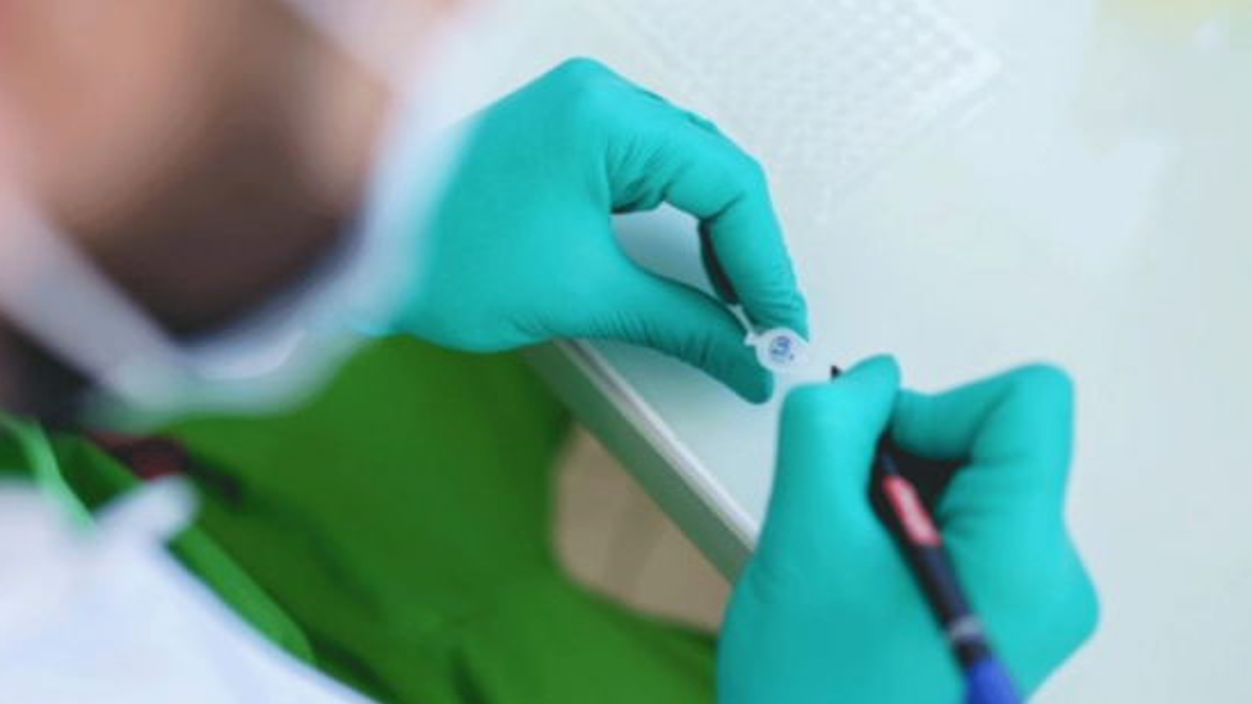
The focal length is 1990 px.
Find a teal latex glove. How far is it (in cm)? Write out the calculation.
Location: (570, 248)
Opposite edges: (442, 202), (789, 261)
Apparent span = √((789 - 442)² + (261 - 202)²) = 352 px
Real span ≈ 11.1 cm
Depth = focal length · real span / apparent span = 1990 · 11.1 / 352 = 62.8 cm
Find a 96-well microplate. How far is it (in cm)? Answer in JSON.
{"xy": [791, 35], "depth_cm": 68.2}
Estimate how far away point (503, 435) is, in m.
0.75
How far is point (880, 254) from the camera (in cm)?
64.2
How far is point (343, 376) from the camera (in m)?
0.73
